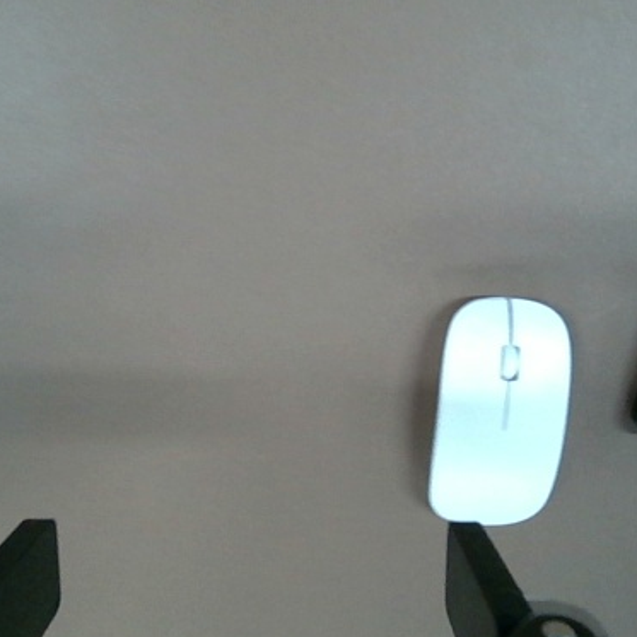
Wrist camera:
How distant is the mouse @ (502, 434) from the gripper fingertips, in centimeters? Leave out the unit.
16.7
